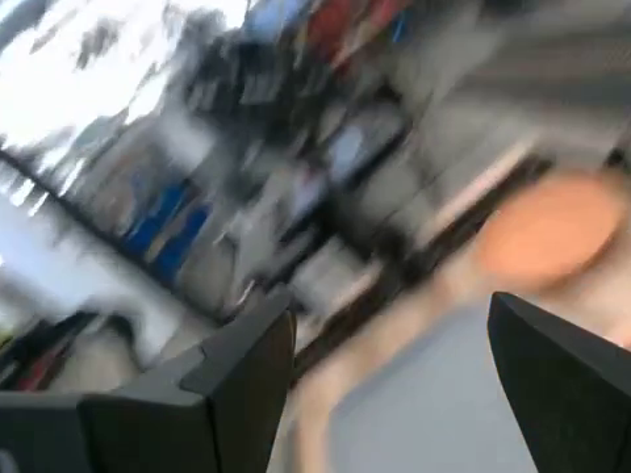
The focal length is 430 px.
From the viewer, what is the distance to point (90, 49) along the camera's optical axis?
2.791 meters

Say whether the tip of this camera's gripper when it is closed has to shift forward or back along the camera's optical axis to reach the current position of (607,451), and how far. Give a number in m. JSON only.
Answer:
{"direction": "back", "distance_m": 0.048}

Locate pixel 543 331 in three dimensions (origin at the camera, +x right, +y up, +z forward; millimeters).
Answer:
(43, -18, 76)

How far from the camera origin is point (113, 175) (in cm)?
288.0

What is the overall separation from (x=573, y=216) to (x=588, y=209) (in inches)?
0.97

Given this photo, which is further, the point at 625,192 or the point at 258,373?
the point at 625,192

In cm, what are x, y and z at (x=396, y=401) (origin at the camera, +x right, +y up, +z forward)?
(13.2, -26.7, 67.1)

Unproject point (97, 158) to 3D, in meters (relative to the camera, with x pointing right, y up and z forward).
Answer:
(-1.391, 0.503, 2.858)

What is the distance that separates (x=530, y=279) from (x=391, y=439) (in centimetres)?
33.3

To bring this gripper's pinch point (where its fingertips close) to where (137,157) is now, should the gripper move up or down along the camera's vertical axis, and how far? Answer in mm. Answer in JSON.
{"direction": "up", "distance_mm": 538}

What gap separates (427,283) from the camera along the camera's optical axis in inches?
33.40

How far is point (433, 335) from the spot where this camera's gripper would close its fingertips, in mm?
659

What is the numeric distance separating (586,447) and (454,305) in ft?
2.332

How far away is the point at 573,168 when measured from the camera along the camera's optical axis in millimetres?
763

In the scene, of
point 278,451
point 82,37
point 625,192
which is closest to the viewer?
point 625,192

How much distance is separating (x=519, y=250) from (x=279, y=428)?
0.576 meters

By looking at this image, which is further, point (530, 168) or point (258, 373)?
point (530, 168)

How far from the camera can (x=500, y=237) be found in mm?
783

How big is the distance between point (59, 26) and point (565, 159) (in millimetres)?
3078

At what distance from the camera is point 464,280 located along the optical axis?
0.768m

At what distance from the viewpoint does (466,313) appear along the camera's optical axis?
701 mm

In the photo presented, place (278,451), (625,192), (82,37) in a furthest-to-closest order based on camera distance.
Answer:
(82,37) > (278,451) > (625,192)

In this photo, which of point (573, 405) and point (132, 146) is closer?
point (573, 405)

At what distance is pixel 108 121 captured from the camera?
285.7cm

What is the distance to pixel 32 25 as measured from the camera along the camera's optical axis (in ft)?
8.980

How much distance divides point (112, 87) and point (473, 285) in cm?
284.1

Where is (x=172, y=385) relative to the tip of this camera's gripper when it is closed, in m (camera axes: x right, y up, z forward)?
(-0.042, -0.002, -0.045)
